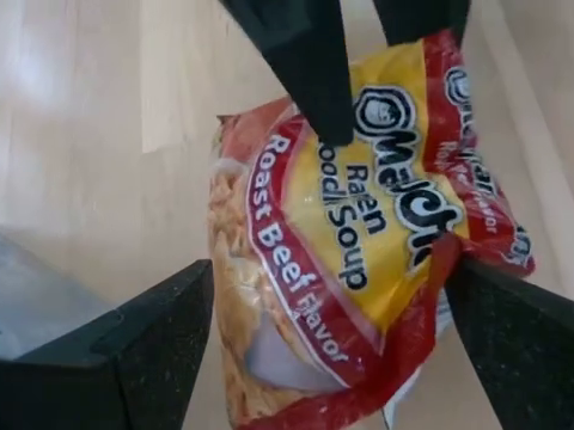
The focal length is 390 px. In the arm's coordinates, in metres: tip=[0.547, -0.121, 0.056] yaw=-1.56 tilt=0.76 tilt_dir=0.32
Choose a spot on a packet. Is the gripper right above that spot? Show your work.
Packet: at (344, 225)
Where the gripper would land: (327, 280)
Gap right in the image: about 0.006 m
Gap up in the image: about 0.016 m
Image right, in the arm's axes = (cos(yaw), sin(yaw)) = (cos(-1.56), sin(-1.56)) = (0.011, -1.000)
Image up, in the arm's axes = (-sin(yaw), cos(yaw)) = (1.000, 0.011)
Move = gap right * image right + gap up * image up = 0.006 * (0.011, -1.000) + 0.016 * (1.000, 0.011) = (0.016, -0.006) m
Goal = tip + move = (0.547, -0.121) + (0.016, -0.006) = (0.563, -0.127) m
Length of the move = sqrt(0.016^2 + (-0.006)^2) = 0.017 m
Lined up (within 0.02 m)? 0.017 < 0.02, so yes
